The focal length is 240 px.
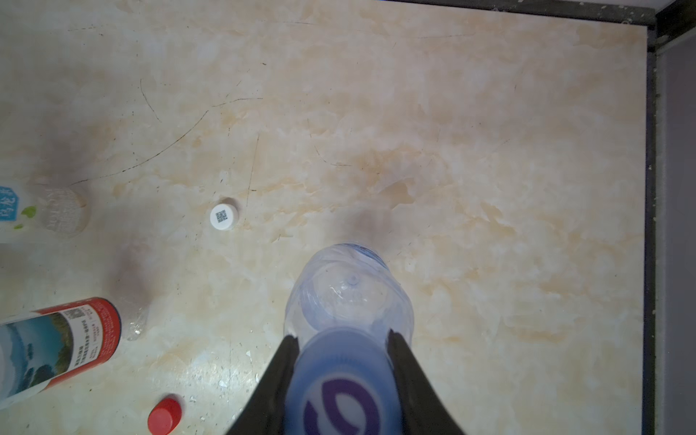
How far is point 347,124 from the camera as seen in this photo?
0.304 meters

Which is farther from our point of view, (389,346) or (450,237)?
(450,237)

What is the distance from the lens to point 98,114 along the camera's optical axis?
316mm

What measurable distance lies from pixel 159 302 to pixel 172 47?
0.305 meters

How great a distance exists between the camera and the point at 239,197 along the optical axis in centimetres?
30.0

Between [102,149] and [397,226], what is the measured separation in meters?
0.385

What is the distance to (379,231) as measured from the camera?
29.1 centimetres

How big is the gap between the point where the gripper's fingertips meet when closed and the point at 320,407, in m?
0.035

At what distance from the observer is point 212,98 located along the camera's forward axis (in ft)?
1.026

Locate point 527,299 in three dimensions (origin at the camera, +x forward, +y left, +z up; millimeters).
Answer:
(279, -216, -97)

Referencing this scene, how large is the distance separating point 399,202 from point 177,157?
282mm

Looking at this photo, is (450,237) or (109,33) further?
(109,33)

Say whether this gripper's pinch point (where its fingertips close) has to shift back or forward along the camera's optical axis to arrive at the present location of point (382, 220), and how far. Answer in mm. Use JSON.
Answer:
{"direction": "forward", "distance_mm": 197}

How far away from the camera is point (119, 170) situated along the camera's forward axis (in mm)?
308

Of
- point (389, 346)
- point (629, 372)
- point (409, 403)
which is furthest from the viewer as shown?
point (629, 372)

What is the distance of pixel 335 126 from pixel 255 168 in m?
0.111

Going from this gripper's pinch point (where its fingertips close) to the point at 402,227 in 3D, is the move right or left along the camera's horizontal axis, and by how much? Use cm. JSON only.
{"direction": "right", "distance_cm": 7.4}

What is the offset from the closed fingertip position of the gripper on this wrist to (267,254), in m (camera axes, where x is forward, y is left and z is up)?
(0.198, 0.087, 0.000)

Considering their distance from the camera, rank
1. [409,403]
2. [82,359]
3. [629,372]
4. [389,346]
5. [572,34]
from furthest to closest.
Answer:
1. [572,34]
2. [629,372]
3. [82,359]
4. [389,346]
5. [409,403]

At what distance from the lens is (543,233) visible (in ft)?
0.935

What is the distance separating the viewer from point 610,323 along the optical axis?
0.274 m

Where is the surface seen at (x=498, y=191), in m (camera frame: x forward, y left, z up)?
(0.291, -0.190, 0.020)

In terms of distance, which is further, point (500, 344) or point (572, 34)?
point (572, 34)

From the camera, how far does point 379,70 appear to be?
12.18 inches

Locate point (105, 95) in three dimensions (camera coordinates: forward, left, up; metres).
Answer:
(0.318, 0.307, 0.139)

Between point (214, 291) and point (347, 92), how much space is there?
279 mm

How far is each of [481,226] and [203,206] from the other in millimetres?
336
